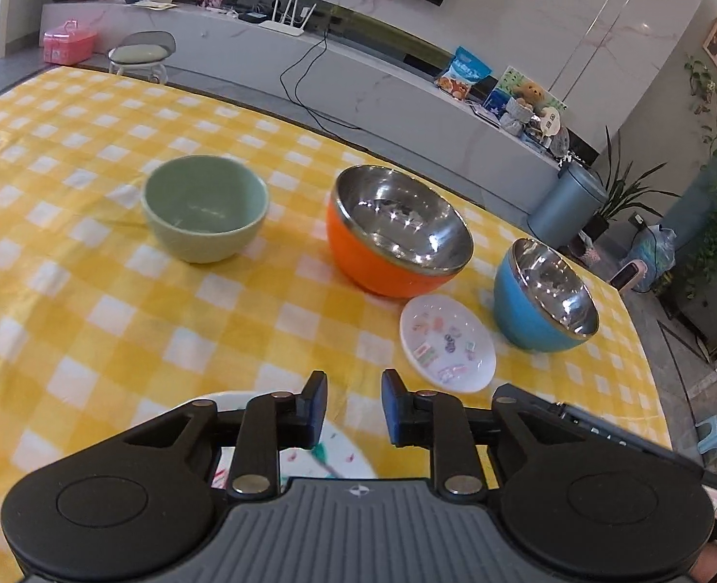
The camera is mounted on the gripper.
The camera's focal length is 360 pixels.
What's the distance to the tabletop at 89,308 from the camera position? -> 19.3 cm.
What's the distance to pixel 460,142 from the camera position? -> 147.4 cm.
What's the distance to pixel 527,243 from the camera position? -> 34.4 cm.
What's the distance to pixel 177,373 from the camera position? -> 19.7 cm.
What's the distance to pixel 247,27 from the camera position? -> 118.4 cm.
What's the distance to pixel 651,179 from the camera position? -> 151.9 cm.
